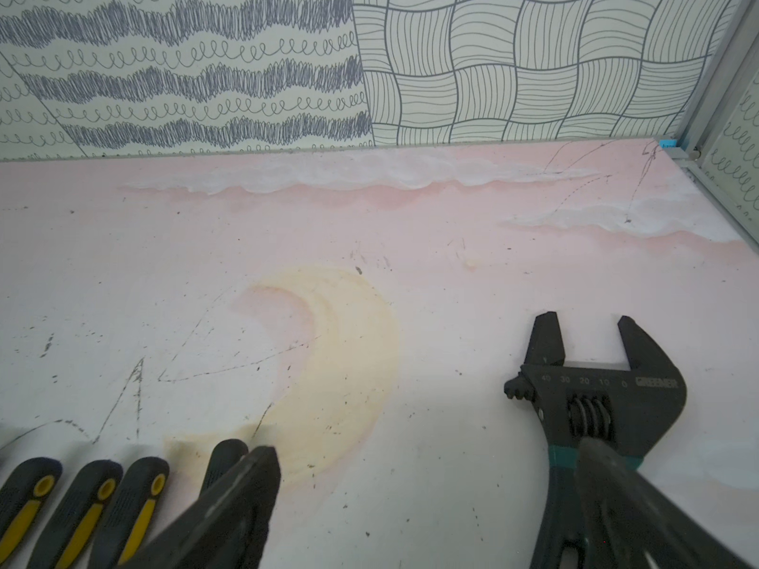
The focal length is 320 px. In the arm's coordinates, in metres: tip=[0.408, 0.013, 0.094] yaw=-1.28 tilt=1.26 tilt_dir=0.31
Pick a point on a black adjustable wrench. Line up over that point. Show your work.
Black adjustable wrench: at (616, 406)
Going straight down, the gripper lands at: (432, 521)
Error right in the image ≈ 0.095 m
Error up in the image ≈ 0.042 m
Image right, in the arm's axes = (cos(yaw), sin(yaw)) = (cos(-1.28), sin(-1.28)) = (0.287, -0.958)
Image up, in the arm's axes = (-sin(yaw), cos(yaw)) = (0.958, 0.287)
Move = error right × image right + error up × image up = 0.095 × (0.287, -0.958) + 0.042 × (0.958, 0.287) = (0.068, -0.079) m
New position = tip + move = (0.408, 0.013) + (0.068, -0.079) = (0.476, -0.066) m
Length of the move = √(0.068² + (-0.079)²) = 0.104 m
Lined up before the move (within 0.02 m)? 0.104 ≥ 0.02, so no
